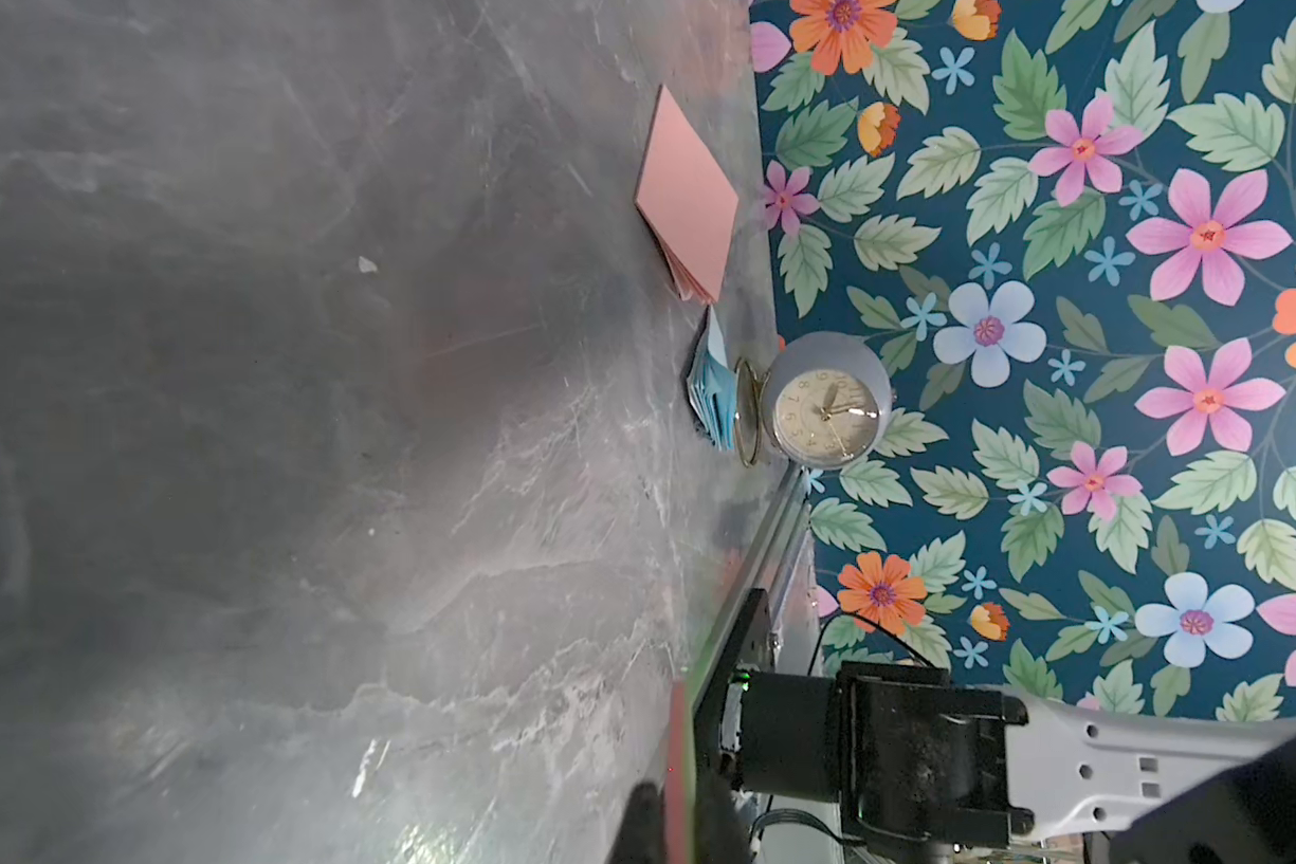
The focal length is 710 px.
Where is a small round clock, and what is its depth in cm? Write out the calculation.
Location: (828, 402)
Edge pixels: (795, 339), (855, 458)
Apparent span = sqrt((855 - 795)^2 + (458 - 339)^2) = 133 px
True span ≈ 8.7 cm
Depth = focal length * true span / apparent span = 710 * 8.7 / 133 = 46.4 cm
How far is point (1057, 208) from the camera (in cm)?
57.6
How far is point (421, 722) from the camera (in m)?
0.19
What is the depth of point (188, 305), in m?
0.13
